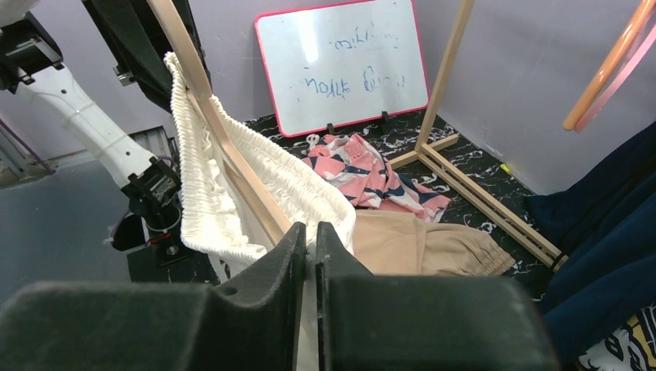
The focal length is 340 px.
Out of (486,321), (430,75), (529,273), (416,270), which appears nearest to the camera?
(486,321)

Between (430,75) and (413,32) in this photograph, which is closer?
(413,32)

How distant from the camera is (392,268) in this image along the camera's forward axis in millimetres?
572

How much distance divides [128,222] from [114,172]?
0.158 m

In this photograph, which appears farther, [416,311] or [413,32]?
[413,32]

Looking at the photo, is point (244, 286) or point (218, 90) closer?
point (244, 286)

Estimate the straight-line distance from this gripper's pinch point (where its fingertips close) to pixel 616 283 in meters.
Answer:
0.352

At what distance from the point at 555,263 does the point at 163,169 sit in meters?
0.685

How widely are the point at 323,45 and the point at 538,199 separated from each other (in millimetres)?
616

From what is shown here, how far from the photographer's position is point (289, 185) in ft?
0.693

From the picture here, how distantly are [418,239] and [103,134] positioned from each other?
0.547 m

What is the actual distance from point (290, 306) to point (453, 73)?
0.963 metres

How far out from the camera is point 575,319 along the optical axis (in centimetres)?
36.8

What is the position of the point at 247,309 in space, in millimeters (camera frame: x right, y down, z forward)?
(-11, 16, 45)

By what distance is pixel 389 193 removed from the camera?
0.708m

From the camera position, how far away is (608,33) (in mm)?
591

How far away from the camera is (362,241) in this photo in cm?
60.0

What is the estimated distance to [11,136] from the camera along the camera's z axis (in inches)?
26.98

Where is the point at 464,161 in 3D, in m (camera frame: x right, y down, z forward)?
(0.339, -0.067, 0.833)

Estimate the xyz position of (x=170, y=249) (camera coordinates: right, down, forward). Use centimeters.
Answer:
(-29.3, 11.2, 61.8)

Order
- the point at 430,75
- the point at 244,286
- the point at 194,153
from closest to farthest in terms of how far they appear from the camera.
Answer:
the point at 244,286
the point at 194,153
the point at 430,75

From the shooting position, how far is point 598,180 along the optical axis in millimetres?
623

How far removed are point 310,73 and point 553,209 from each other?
63.2 centimetres

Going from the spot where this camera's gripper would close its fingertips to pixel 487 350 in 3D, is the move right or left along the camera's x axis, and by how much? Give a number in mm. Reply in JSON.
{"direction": "right", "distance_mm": 22}

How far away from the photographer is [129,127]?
0.839m

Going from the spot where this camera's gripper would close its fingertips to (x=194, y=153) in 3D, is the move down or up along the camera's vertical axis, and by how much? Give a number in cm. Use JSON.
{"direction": "up", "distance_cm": 4.2}

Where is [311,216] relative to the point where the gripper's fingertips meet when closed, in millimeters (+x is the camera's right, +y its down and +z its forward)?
(-2, -1, 49)
